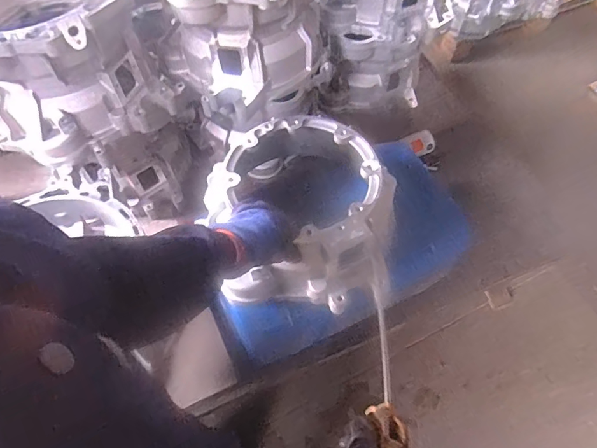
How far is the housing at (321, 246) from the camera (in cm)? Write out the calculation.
Edges: (197, 221), (393, 221)
Physical span ≈ 32.4 cm
Apparent span = 393 − 197 = 196 px
Focal length ≈ 440 px
Distance = focal length × physical span ÷ apparent span = 440 × 32.4 ÷ 196 = 72.7 cm
